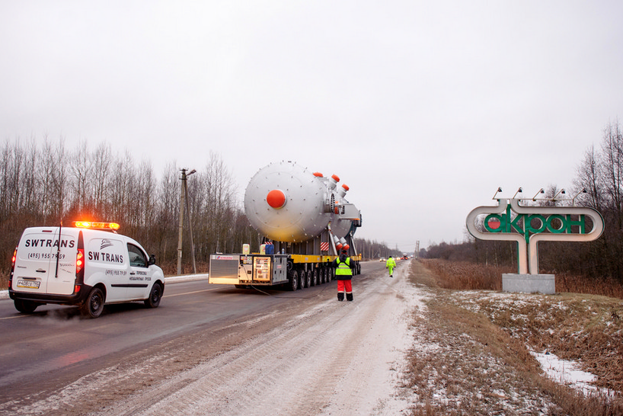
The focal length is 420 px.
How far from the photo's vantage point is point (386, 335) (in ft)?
25.9

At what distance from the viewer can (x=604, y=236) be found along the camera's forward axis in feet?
86.4

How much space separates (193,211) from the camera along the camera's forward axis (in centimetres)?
4296

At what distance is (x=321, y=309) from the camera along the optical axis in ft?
37.7

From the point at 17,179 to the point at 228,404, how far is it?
39.5 m

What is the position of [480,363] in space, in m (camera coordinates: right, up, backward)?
(2.34, -2.16, -6.01)

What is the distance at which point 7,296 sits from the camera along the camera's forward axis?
41.4 feet

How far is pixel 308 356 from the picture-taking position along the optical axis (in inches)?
248

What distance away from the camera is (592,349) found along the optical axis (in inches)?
353

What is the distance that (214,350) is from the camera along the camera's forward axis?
6410 mm

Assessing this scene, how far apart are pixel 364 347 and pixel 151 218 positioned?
37163mm

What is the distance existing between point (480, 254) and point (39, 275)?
201 ft

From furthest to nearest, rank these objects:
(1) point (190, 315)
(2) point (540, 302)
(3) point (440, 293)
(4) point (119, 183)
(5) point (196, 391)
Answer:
(4) point (119, 183) → (3) point (440, 293) → (2) point (540, 302) → (1) point (190, 315) → (5) point (196, 391)

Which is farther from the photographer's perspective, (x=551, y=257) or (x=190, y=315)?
(x=551, y=257)

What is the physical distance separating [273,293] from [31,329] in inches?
361

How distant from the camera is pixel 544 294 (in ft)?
46.2

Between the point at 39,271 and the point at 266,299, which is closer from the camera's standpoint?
the point at 39,271

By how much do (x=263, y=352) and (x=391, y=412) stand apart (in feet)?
8.98

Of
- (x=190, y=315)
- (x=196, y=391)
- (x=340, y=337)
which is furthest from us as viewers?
(x=190, y=315)

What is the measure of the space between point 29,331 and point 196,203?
3669 centimetres

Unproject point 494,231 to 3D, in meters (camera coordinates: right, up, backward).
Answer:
(6.89, -0.87, -16.20)

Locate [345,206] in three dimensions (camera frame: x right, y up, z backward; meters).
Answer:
(1.64, 0.06, -20.69)

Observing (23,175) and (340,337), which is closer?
(340,337)
